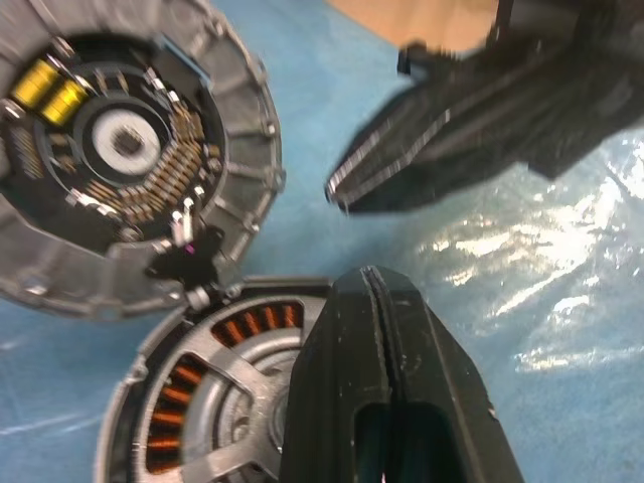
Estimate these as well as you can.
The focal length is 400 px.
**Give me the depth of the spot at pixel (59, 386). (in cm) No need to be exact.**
13 cm

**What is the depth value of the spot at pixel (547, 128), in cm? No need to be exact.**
10 cm

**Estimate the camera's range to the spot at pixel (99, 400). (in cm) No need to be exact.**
13 cm

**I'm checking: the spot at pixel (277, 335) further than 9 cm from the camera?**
yes

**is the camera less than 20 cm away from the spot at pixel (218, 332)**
yes

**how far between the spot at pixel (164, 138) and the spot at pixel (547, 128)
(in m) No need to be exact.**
0.10 m

